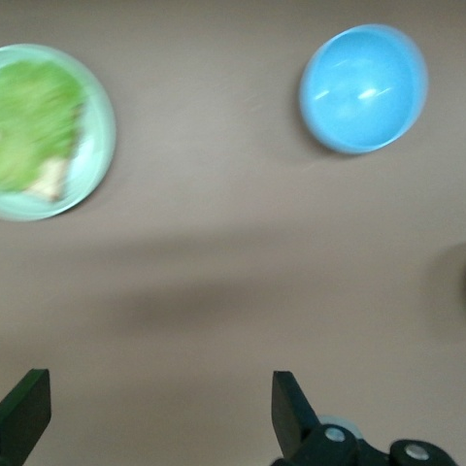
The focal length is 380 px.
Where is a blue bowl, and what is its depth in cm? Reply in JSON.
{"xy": [363, 86], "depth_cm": 46.1}
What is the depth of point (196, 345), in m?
0.51
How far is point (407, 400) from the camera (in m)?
0.53
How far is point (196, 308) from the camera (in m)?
0.50
